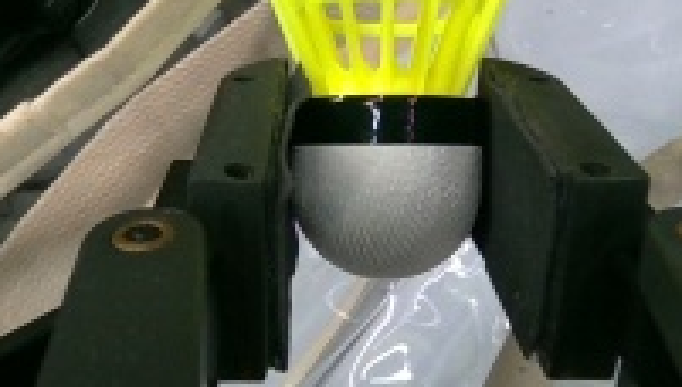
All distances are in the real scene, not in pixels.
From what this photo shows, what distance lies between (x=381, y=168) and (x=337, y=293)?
0.799ft

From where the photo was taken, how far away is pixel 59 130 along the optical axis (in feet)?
0.473

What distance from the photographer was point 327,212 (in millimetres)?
94

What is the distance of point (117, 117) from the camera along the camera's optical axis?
0.657ft

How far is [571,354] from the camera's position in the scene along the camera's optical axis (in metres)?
0.082

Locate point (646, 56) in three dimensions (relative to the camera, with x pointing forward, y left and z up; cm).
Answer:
(32.0, -13.4, 6.1)

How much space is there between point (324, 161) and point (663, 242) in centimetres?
4.0

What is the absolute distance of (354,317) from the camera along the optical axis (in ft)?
1.057

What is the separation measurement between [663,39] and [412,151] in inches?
10.79

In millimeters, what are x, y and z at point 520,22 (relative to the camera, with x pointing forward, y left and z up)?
(356, -88, 84)

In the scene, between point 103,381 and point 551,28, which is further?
point 551,28

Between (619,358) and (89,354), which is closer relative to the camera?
(89,354)

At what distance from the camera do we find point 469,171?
0.094 metres

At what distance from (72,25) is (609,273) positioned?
5.645 feet

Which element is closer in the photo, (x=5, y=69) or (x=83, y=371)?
(x=83, y=371)

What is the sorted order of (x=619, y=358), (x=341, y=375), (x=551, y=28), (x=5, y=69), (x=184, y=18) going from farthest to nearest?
(x=5, y=69), (x=551, y=28), (x=341, y=375), (x=184, y=18), (x=619, y=358)

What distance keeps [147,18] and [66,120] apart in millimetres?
26

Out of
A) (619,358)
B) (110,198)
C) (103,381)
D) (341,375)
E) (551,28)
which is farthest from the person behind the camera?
(551,28)

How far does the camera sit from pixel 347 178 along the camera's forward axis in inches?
3.59

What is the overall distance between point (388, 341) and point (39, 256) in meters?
0.162

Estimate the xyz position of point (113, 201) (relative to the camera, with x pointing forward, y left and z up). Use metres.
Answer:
(0.206, 0.063, -0.002)

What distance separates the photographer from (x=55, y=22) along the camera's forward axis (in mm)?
1662

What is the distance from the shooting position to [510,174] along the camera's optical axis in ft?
0.290
